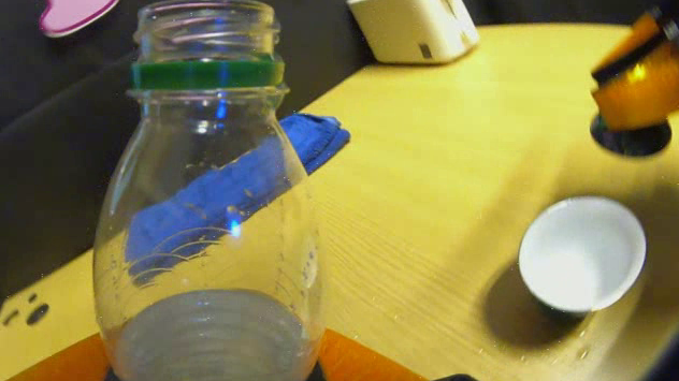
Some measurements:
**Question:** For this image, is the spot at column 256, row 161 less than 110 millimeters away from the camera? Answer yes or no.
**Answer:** Yes

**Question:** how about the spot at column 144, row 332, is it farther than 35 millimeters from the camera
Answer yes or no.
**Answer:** Yes

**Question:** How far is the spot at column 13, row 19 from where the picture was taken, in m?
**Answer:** 0.218 meters

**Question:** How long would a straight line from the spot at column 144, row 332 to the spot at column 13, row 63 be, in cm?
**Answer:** 43.0 centimeters

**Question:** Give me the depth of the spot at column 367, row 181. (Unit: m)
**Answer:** 0.338 meters

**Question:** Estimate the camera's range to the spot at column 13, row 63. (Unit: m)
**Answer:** 0.242 meters

